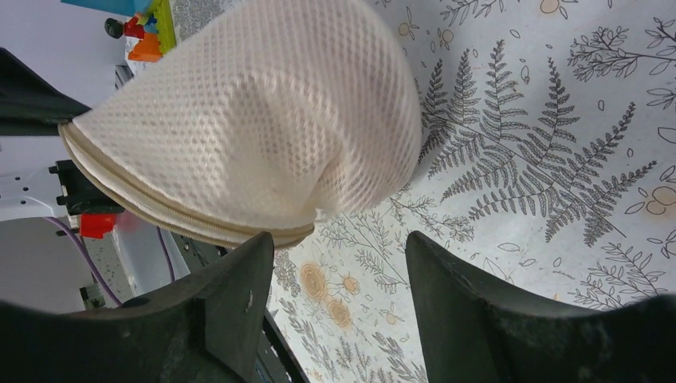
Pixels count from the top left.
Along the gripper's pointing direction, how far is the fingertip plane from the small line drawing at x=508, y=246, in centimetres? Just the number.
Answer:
2.7
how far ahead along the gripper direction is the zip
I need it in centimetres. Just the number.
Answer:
3.0
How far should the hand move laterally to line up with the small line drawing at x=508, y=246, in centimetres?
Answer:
10.1 to the right
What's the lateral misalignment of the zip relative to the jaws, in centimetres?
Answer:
2.5 to the left
